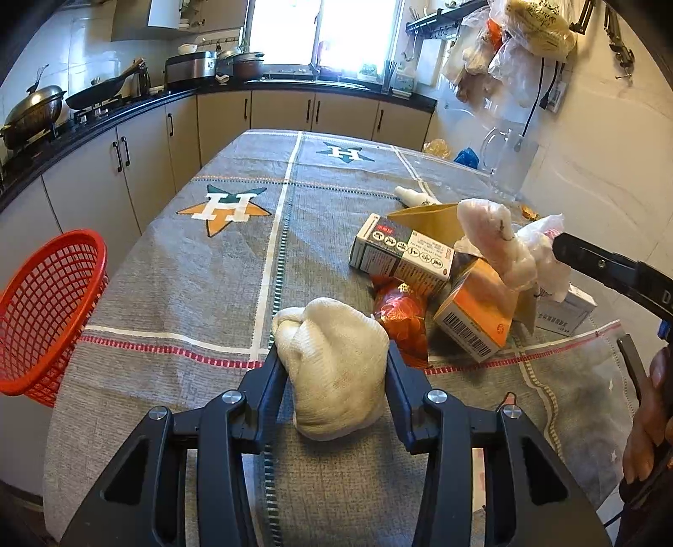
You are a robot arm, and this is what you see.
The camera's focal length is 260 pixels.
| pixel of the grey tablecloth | <210, 274> |
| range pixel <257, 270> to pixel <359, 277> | 8.1 cm |
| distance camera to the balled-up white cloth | 9.2 cm |
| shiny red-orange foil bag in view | Yes |
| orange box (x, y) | <475, 312> |
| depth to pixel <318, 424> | 8.7 cm |
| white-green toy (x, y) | Not found |
